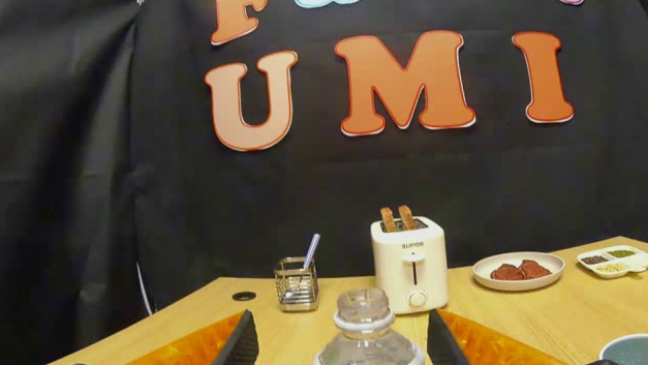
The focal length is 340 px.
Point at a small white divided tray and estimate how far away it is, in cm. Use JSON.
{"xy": [627, 261], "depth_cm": 44.9}
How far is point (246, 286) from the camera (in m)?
0.638
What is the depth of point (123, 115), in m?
0.879
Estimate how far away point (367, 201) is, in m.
0.816
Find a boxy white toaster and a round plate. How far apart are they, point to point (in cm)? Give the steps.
Boxy white toaster: at (406, 250), depth ≈ 47.8 cm
Round plate: at (513, 257), depth ≈ 59.5 cm
Difference in the image plane ≈ 25.1 cm
Depth difference = 59.5 - 47.8 = 11.7 cm
Straight-line distance = sqrt(difference in the image plane^2 + depth difference^2) = sqrt(25.1^2 + 11.7^2) = 27.7 cm
